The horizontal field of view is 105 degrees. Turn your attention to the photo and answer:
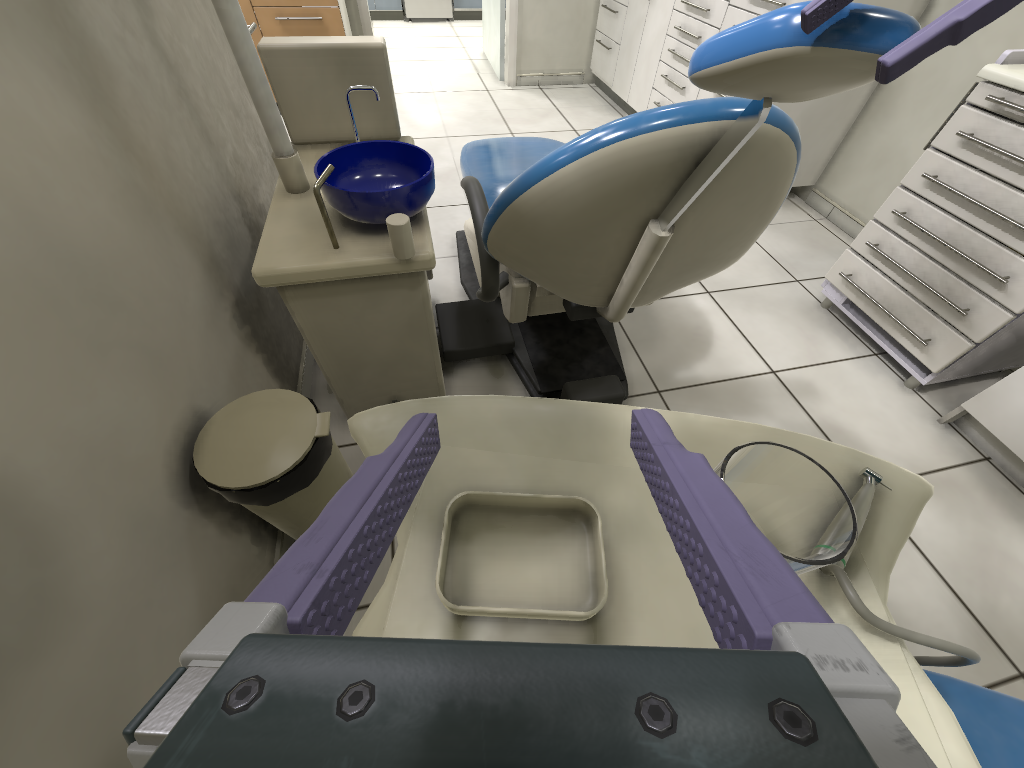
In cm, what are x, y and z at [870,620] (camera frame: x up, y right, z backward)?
(-17.2, 26.1, -28.6)

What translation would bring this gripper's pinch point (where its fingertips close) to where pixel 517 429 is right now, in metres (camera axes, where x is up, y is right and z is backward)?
(-0.029, -0.003, -0.245)

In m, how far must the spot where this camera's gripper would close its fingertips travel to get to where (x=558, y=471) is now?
0.230

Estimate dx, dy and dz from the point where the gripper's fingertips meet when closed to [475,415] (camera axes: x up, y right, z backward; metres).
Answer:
(-0.015, -0.048, -0.255)

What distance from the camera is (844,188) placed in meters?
2.003

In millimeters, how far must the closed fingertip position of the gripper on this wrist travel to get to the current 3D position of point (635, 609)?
234

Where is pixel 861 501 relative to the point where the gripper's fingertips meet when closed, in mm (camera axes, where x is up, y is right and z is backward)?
(-88, 311, -192)

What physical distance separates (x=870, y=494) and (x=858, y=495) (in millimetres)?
10

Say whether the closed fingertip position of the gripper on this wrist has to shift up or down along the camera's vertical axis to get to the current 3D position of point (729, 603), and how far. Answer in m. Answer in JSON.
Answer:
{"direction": "down", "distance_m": 0.023}

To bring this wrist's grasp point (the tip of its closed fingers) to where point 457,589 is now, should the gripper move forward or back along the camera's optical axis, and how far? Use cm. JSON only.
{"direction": "forward", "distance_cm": 14.7}

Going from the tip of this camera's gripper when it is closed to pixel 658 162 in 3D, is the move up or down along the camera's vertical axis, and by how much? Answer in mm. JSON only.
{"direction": "up", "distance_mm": 339}

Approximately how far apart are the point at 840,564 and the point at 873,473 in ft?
0.376

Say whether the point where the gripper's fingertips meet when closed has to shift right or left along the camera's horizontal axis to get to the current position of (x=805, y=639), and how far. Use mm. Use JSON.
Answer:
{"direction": "right", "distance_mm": 38}

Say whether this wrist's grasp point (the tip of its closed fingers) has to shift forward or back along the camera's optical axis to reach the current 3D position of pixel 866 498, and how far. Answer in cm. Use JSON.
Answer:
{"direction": "forward", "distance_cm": 19.4}

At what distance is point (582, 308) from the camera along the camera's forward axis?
98.0 centimetres

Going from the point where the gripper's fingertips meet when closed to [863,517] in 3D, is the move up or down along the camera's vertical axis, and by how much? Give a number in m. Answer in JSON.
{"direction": "down", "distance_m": 0.100}

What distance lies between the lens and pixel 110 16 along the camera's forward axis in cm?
64.7

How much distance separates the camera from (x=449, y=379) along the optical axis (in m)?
1.342

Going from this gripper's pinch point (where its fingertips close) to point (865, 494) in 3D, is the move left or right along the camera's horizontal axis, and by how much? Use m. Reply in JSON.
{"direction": "right", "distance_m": 0.319}
